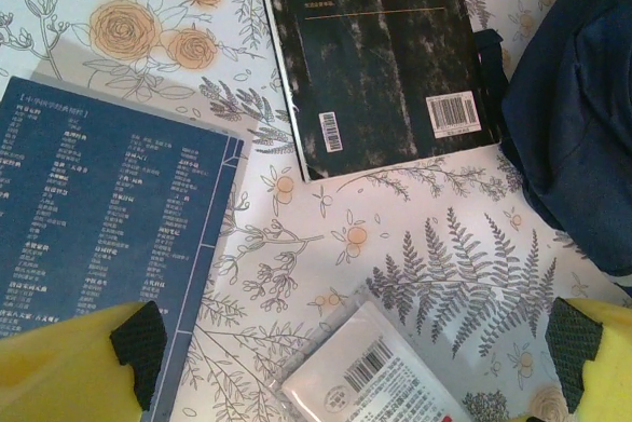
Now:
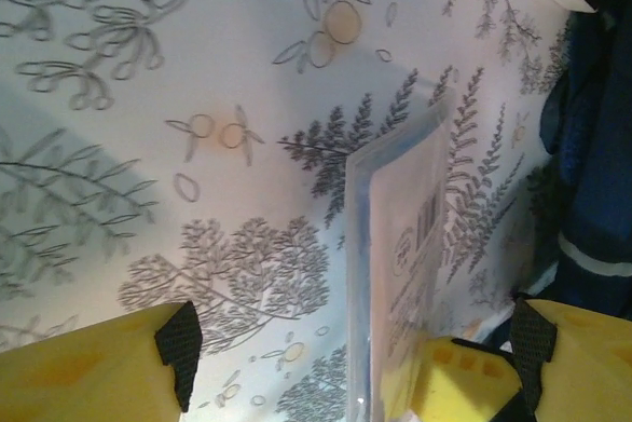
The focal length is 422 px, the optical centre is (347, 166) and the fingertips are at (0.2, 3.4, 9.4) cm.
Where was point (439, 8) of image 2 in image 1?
[401, 200]
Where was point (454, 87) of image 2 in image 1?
[438, 225]
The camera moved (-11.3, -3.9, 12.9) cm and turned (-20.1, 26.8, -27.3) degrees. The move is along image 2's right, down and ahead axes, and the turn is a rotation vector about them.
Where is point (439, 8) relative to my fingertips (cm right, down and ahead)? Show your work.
Match in image 1: (401, 200)
Lens distortion: small
With the camera's turn undone = (401, 200) rotated by (20.1, -26.8, 27.3) degrees = (216, 23)
Parallax in x = 216 - 439 = -223 px
Pixels from centre = 216 - 347 = -131 px
Depth = (focal length * move right - pixels from centre * move ahead) / parallax = (422 * (-11.3) - (-131) * 12.9) / (-223) = (-4768.6 - (-1689.9)) / (-223) = -3078.7 / (-223) = 13.8 cm
Right of the camera = (x - centre x) * depth / focal length = (439 - 347) * 13.8 / 422 = 3.0 cm
Down from the camera = (y - centre y) * depth / focal length = (8 - 166) * 13.8 / 422 = -5.2 cm
Offset = (right, down, depth) - fingertips = (3.0, -5.2, 13.8) - (0.2, 3.4, 9.4) = (2.8, -8.6, 4.4) cm
Would the fingertips close on that exact spot? no
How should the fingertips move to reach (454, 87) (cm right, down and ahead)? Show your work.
Match in image 1: (438, 225)
Lens distortion: small
With the camera's turn undone = (438, 225) rotated by (20.1, -26.8, 27.3) degrees = (240, 66)
Parallax in x = 240 - 454 = -214 px
Pixels from centre = 240 - 347 = -107 px
Depth = (focal length * move right - pixels from centre * move ahead) / parallax = (422 * (-11.3) - (-107) * 12.9) / (-214) = (-4768.6 - (-1380.3)) / (-214) = -3388.3 / (-214) = 15.8 cm
Right of the camera = (x - centre x) * depth / focal length = (454 - 347) * 15.8 / 422 = 4.0 cm
Down from the camera = (y - centre y) * depth / focal length = (87 - 166) * 15.8 / 422 = -3.0 cm
Offset = (right, down, depth) - fingertips = (4.0, -3.0, 15.8) - (0.2, 3.4, 9.4) = (3.8, -6.4, 6.4) cm
Would the fingertips close on that exact spot? no
